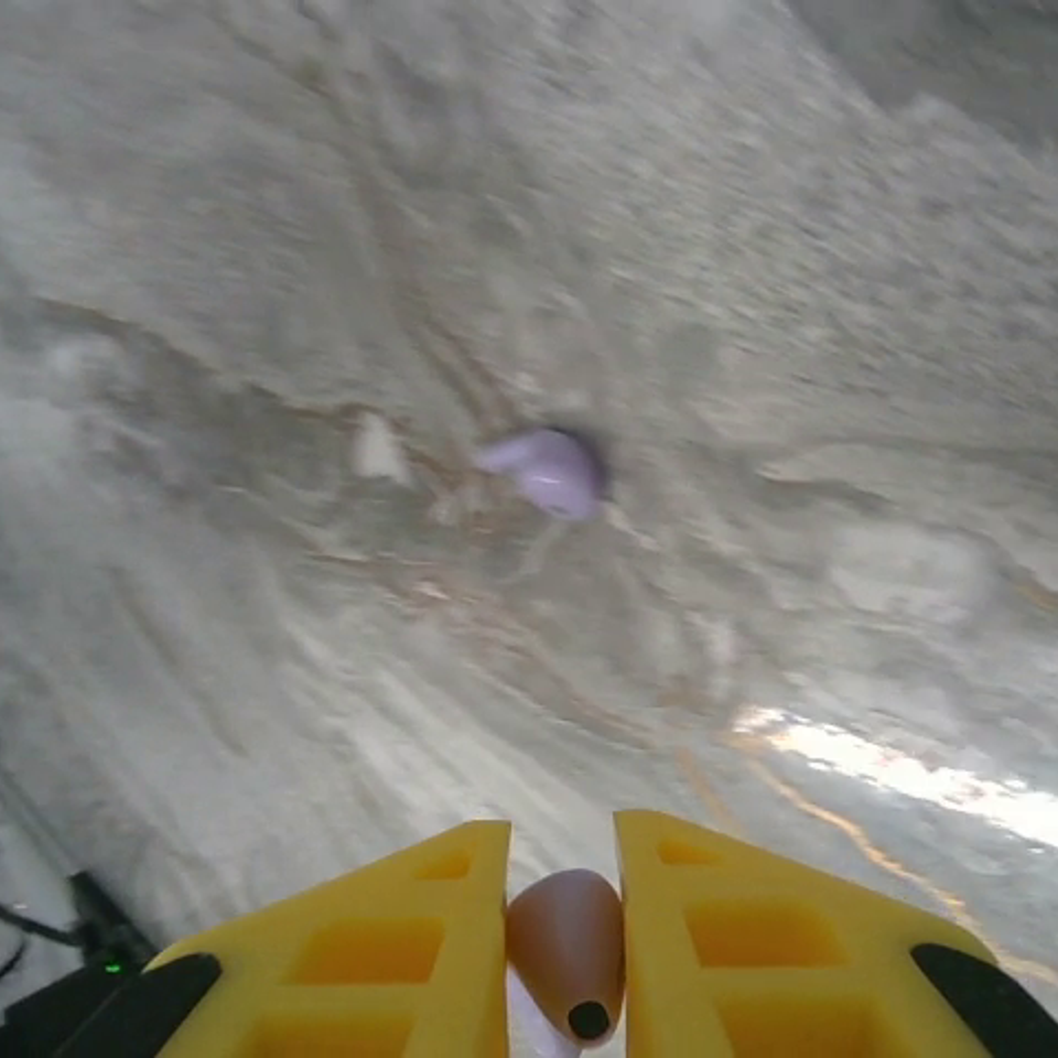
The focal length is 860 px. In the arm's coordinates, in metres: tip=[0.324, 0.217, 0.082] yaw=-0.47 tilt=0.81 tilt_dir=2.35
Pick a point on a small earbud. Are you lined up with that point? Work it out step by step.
Small earbud: at (567, 948)
Where the gripper would land if lowered straight down: (563, 855)
Offset right in the picture ≈ 0.008 m
Offset up in the picture ≈ -0.003 m
Picture right, in the arm's axes = (cos(yaw), sin(yaw)) = (cos(-0.47), sin(-0.47)) = (0.892, -0.453)
Picture up, in the arm's axes = (-sin(yaw), cos(yaw)) = (0.453, 0.892)
Move = offset right · picture right + offset up · picture up = 0.008 · (0.892, -0.453) + (-0.003) · (0.453, 0.892) = (0.006, -0.006) m
Target = tip + move = (0.324, 0.217) + (0.006, -0.006) = (0.330, 0.211) m
Length of the move = √(0.006² + (-0.006)²) = 0.008 m
Lined up (within 0.02 m)? 0.008 < 0.02, so yes
